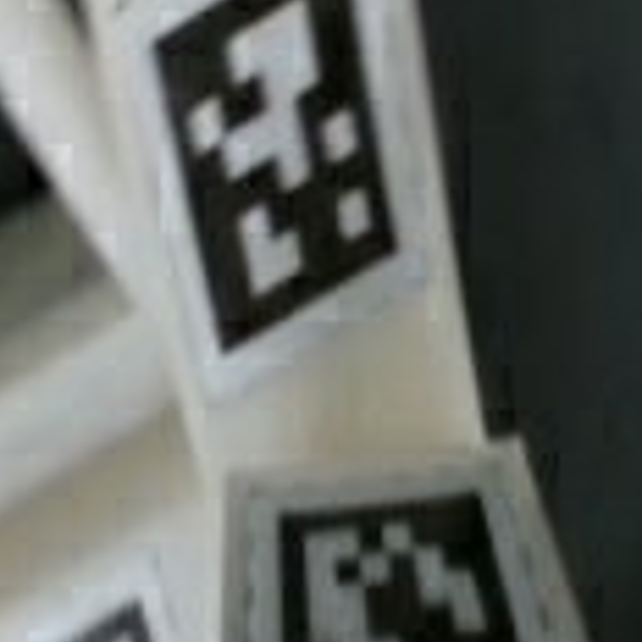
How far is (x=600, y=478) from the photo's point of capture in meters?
0.212

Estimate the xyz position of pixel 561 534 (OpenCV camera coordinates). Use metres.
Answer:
(0.060, 0.030, 0.216)

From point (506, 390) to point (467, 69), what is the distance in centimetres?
4.5

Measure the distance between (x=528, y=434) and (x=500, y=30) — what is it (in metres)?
0.057

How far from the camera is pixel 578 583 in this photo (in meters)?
0.219

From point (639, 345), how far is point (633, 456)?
17 millimetres

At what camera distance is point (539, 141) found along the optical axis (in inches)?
7.57

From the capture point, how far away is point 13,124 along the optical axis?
0.189 meters

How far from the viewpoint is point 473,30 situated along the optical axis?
0.612 ft

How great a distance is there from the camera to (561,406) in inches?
8.17

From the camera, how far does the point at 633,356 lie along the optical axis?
8.07 inches

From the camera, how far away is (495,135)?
0.192 m

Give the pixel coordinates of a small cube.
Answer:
(401, 617)

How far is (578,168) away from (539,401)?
0.109ft

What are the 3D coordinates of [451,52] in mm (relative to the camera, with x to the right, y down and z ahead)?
(28, -33, 187)
